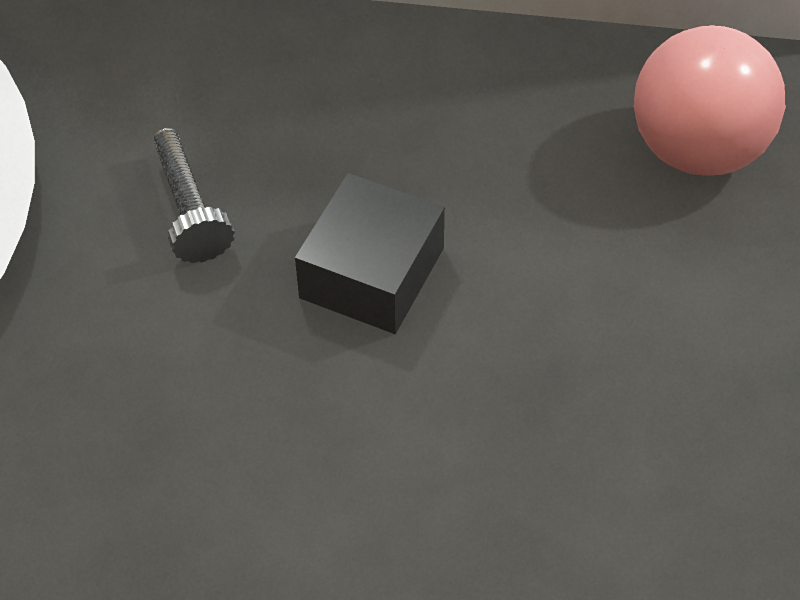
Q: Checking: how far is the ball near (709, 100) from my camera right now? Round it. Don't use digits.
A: Fifty-seven centimetres
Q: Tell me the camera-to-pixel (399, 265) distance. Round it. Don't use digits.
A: Fifty-six centimetres
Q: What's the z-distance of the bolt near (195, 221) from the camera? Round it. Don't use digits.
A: Fifty-seven centimetres
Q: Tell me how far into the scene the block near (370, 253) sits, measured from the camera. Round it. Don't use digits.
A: Fifty-six centimetres
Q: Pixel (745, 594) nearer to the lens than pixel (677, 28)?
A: Yes
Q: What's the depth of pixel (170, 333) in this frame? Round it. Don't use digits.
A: Fifty-seven centimetres
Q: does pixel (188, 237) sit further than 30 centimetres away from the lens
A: Yes
